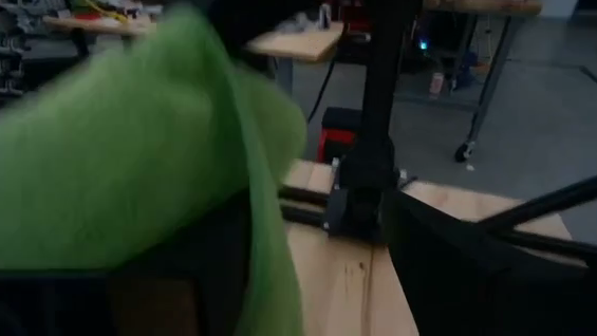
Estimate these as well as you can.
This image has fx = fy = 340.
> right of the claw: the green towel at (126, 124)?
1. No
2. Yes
1
